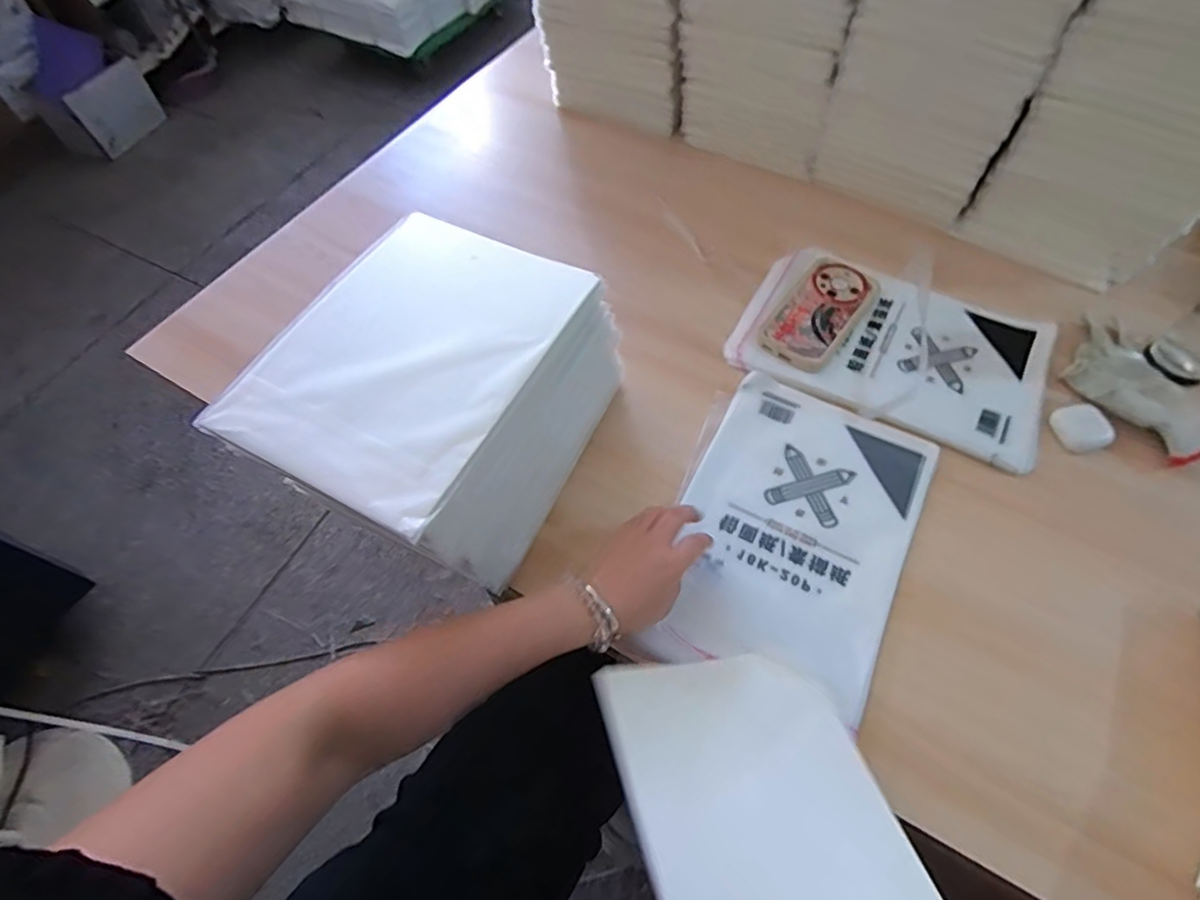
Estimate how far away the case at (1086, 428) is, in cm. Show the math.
Endpoints: (1050, 427), (1113, 428)
Real size ~ 6.4 cm
Apparent size = sqrt((1113 - 1050)**2 + (428 - 427)**2) = 63 px
Focal length ~ 600 px
Distance = focal length * real size / apparent size = 600 * 6.4 / 63 = 61.0 cm
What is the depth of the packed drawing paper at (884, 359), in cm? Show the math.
Endpoints: (742, 313), (1042, 413)
Real size ~ 35.4 cm
Apparent size = sqrt((1042 - 742)**2 + (413 - 313)**2) = 316 px
Distance = focal length * real size / apparent size = 600 * 35.4 / 316 = 67.2 cm
